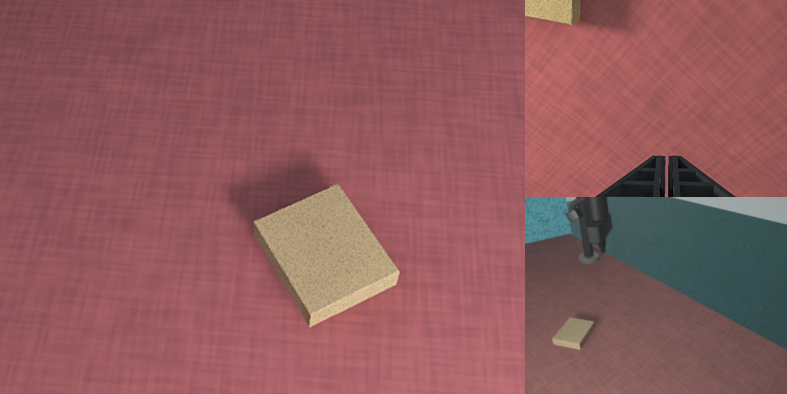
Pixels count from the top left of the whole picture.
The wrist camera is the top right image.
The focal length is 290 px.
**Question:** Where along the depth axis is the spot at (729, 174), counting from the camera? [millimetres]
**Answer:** 336 mm.

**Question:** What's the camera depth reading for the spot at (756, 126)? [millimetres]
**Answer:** 310 mm.

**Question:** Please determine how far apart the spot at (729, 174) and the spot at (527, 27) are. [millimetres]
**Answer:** 267 mm.

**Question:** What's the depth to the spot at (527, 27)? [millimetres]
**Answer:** 290 mm.

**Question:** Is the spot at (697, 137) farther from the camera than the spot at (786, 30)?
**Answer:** Yes.

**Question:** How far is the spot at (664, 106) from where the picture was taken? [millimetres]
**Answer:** 310 mm.

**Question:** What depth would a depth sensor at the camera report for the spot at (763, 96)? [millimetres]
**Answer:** 297 mm.

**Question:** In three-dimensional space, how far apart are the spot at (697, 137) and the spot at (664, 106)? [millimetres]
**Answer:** 52 mm.

